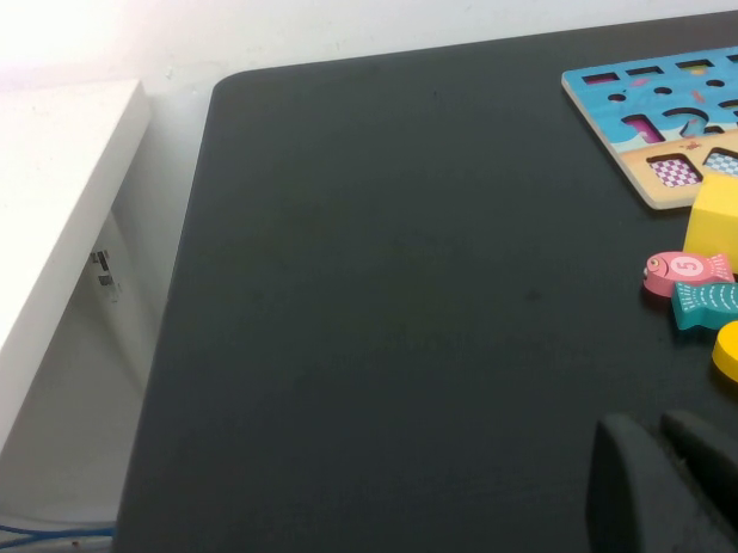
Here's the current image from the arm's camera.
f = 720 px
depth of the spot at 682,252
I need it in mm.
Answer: Roughly 370 millimetres
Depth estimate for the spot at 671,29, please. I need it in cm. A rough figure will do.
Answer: Roughly 61 centimetres
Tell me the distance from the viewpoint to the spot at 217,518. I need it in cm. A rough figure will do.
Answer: Roughly 28 centimetres
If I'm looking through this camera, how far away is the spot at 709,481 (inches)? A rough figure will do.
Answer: Roughly 4 inches
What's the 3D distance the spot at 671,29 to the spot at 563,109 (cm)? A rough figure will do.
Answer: Roughly 17 centimetres
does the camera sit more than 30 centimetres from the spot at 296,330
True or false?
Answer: True
